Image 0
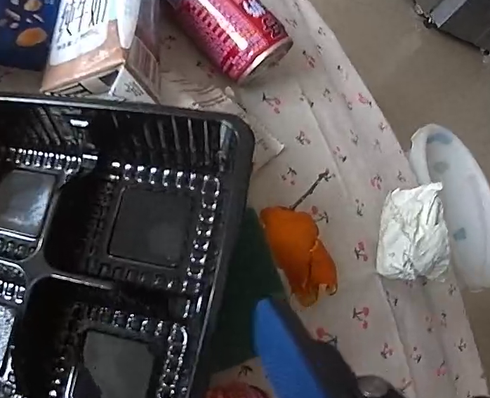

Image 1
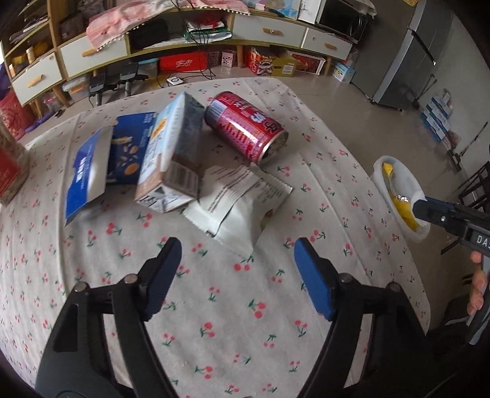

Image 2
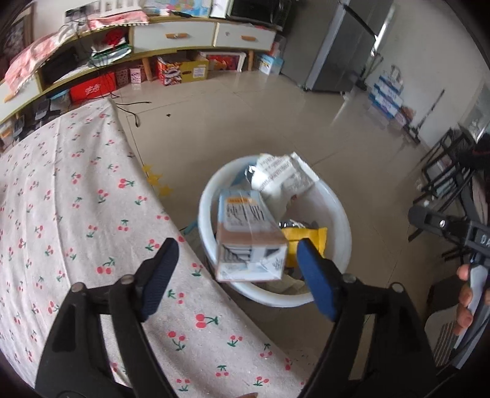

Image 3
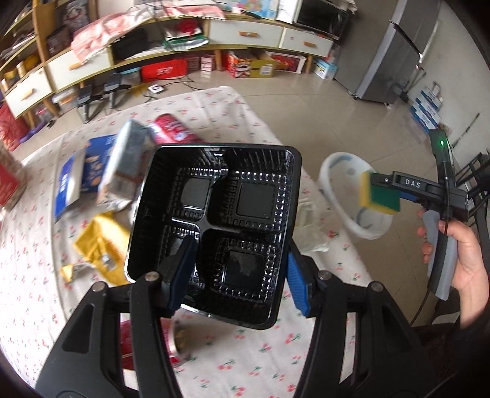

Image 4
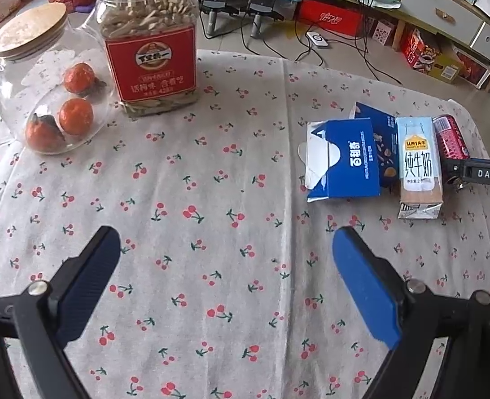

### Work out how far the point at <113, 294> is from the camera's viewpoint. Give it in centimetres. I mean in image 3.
~6.4 cm.

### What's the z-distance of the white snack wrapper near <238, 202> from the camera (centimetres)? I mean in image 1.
~14.8 cm.

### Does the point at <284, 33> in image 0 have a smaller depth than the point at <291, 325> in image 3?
No.

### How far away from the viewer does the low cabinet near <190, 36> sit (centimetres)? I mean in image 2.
~75.3 cm.

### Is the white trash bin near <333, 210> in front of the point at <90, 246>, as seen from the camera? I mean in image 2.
No.

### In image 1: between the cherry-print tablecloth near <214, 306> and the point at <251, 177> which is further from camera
The point at <251, 177>.

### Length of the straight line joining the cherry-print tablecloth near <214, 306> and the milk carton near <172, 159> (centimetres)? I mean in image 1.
~12.1 cm.

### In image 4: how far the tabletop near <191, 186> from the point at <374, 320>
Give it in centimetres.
~19.5 cm.

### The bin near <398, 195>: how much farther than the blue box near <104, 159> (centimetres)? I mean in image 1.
~13.0 cm.

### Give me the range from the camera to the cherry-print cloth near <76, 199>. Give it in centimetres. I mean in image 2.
~14.2 cm.

